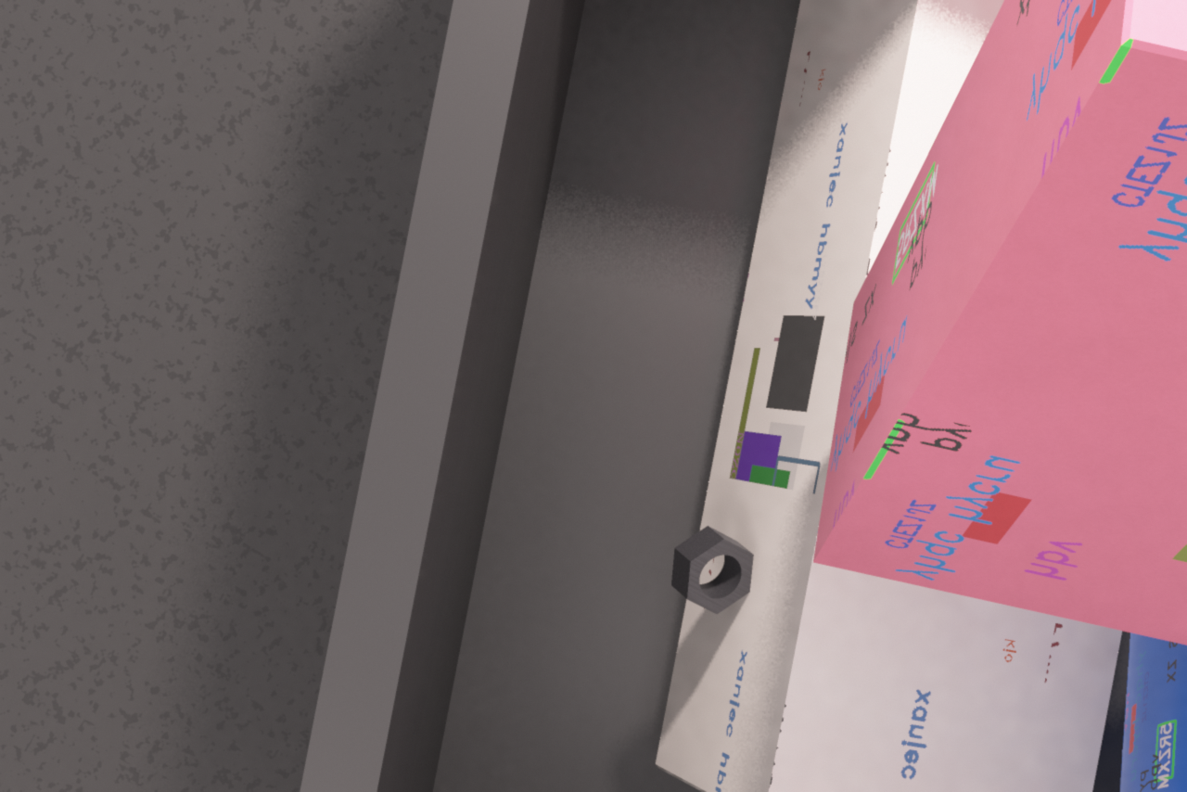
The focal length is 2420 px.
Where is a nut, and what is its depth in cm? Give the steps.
Location: (726, 581)
Edges: (674, 550), (750, 590)
Apparent size = √((750 − 674)² + (590 − 550)²) = 86 px
Real size ≈ 2.0 cm
Distance from the camera = focal length × real size ÷ apparent size = 2420 × 2.0 ÷ 86 = 56.3 cm
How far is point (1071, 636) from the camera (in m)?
0.542
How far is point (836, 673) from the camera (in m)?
0.524
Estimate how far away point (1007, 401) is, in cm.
38.9
